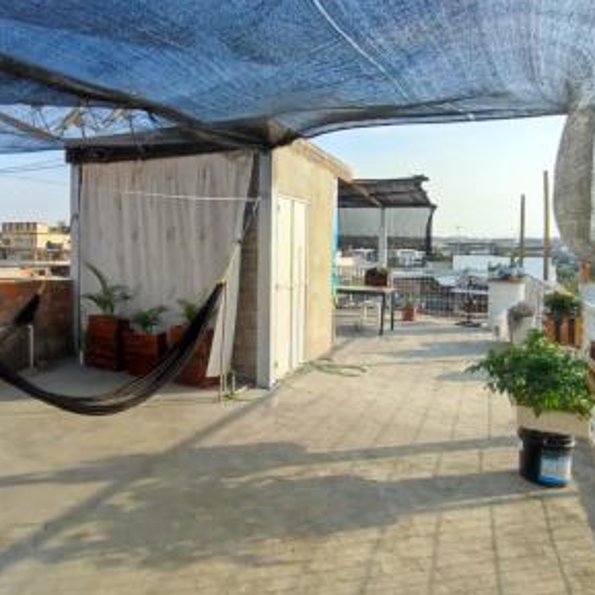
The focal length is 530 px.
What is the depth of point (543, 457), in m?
2.684
